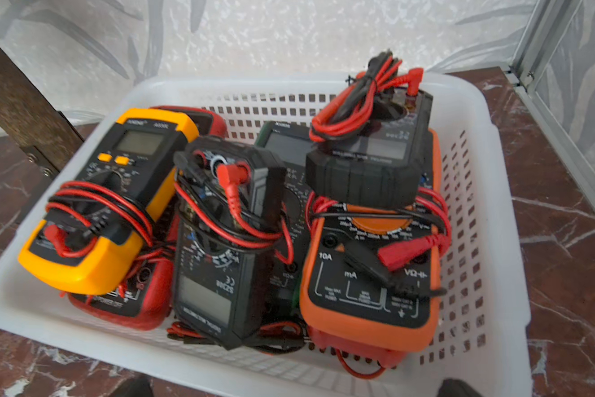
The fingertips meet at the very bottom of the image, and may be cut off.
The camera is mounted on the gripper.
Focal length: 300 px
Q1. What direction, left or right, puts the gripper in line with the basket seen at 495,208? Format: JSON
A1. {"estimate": "right"}

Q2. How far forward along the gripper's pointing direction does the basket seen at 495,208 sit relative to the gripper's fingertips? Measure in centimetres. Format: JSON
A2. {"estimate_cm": 11.2}

